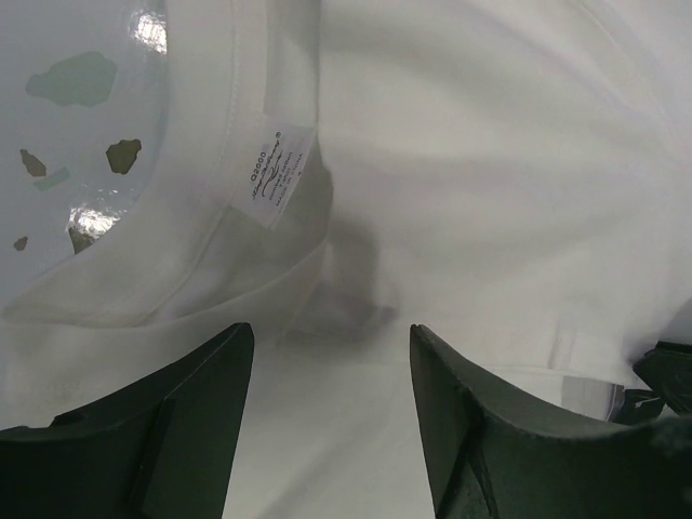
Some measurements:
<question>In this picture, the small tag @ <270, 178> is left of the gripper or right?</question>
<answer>For the small tag @ <270, 178>, it's left.</answer>
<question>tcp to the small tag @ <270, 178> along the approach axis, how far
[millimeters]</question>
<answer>38 mm in the pointing direction.</answer>
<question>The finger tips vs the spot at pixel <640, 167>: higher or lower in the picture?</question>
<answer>The finger tips are lower in the picture.</answer>
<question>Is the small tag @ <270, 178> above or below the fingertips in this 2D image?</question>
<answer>In the 2D image, the small tag @ <270, 178> is above the fingertips.</answer>
